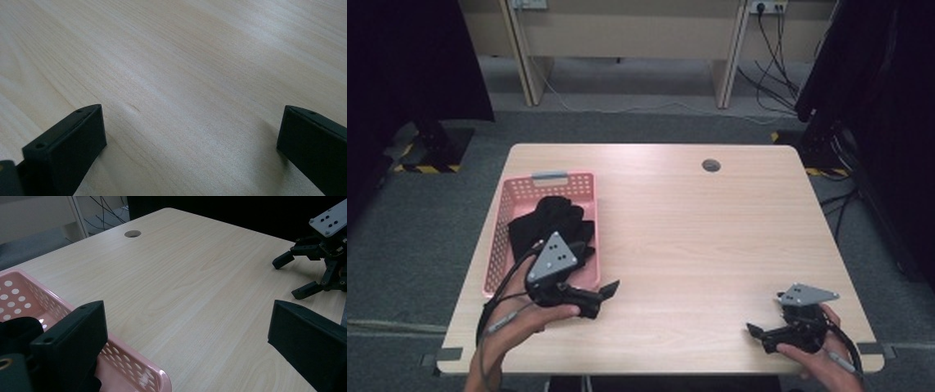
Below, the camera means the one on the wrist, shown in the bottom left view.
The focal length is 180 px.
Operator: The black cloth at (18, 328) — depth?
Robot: roughly 206 millimeters
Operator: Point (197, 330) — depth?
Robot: roughly 279 millimeters
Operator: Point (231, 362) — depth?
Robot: roughly 241 millimeters
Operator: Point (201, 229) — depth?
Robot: roughly 552 millimeters
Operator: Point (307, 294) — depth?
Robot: roughly 307 millimeters
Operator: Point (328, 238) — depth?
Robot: roughly 275 millimeters
